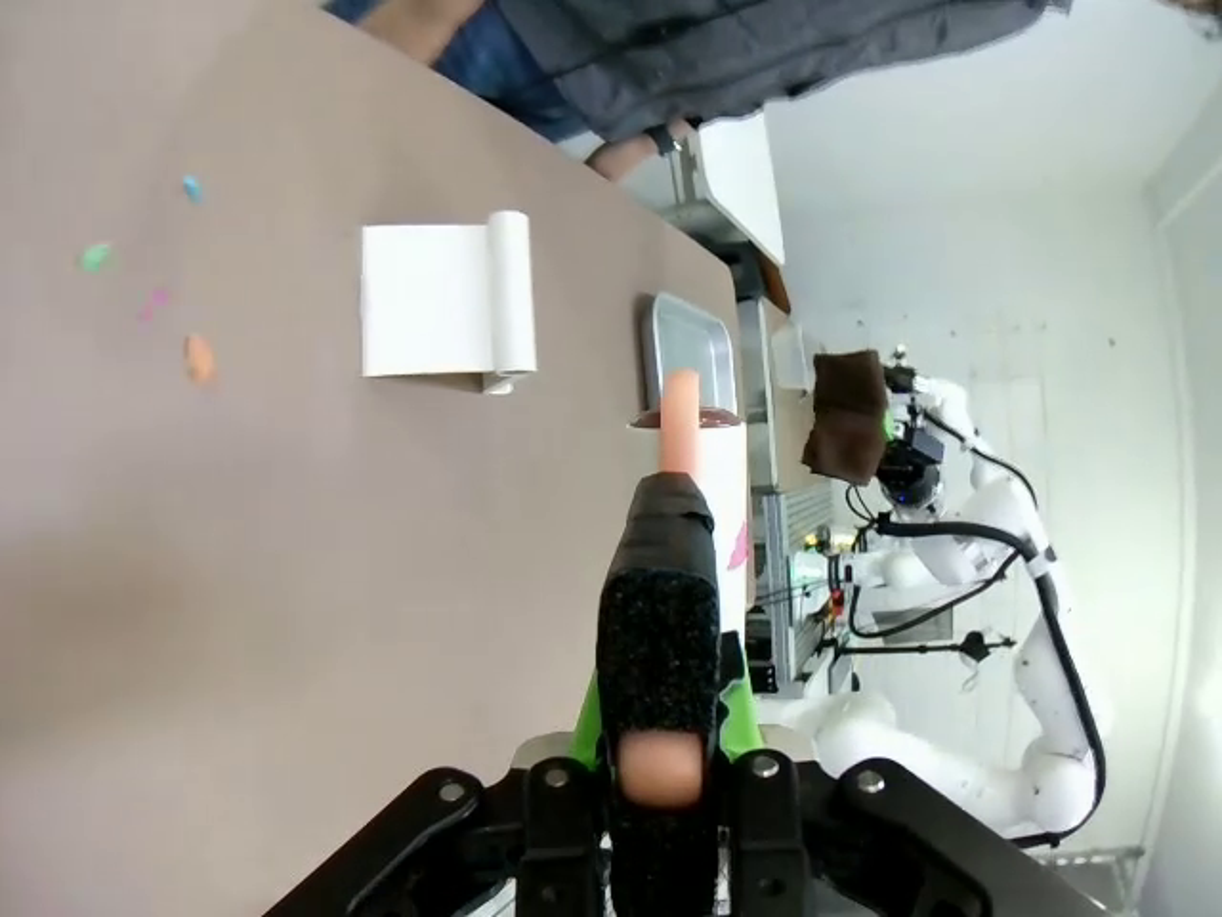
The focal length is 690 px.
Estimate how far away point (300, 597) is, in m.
0.37
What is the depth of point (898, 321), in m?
3.59
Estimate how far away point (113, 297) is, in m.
0.27
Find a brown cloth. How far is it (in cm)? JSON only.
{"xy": [846, 444], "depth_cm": 73.5}
